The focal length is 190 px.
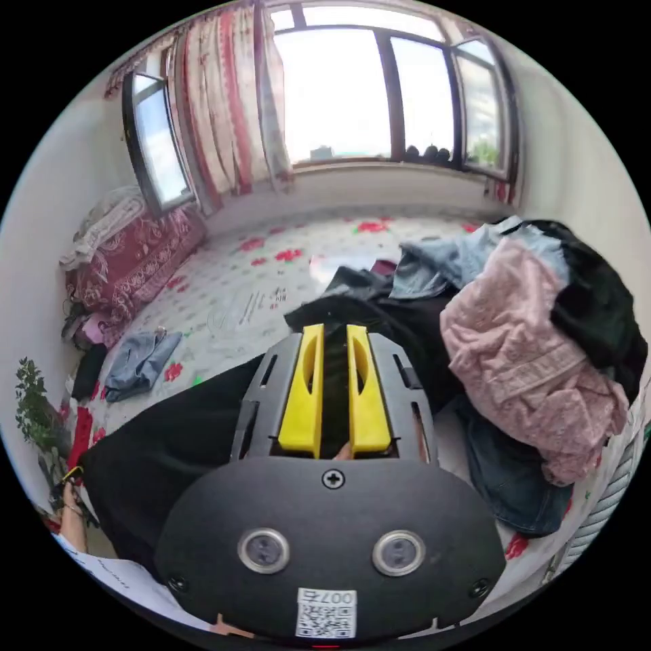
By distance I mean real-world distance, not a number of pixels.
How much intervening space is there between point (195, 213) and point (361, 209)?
1362mm

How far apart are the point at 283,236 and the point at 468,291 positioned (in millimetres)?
1113

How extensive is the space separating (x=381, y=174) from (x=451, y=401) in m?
1.456

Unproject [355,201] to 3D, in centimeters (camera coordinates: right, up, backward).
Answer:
(23.7, 97.2, -122.0)

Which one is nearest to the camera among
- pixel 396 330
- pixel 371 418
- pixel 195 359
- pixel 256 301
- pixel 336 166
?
pixel 371 418

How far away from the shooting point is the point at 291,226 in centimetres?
120.1

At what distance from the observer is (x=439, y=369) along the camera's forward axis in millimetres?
307

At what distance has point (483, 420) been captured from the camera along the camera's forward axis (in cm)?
25.8

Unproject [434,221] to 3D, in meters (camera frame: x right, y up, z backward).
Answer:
(0.766, 0.764, -1.066)

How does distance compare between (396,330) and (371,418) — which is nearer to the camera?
(371,418)

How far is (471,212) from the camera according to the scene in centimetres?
112.7

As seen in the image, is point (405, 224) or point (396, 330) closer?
point (396, 330)

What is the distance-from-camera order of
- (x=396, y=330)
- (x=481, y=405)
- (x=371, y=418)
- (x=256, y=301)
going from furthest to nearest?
(x=256, y=301)
(x=396, y=330)
(x=481, y=405)
(x=371, y=418)

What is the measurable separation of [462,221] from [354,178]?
33.83 inches

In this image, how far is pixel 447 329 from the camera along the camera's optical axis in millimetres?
297

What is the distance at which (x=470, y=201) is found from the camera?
1.048 metres

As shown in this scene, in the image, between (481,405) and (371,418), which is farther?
(481,405)

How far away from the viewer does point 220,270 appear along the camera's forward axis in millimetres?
925

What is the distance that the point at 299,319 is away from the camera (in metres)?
0.488

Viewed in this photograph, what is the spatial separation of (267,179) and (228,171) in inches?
11.82

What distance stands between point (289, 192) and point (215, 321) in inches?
44.27

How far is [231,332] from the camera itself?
1.916ft

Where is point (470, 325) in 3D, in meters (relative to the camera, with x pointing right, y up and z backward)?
(0.238, 0.010, -0.256)
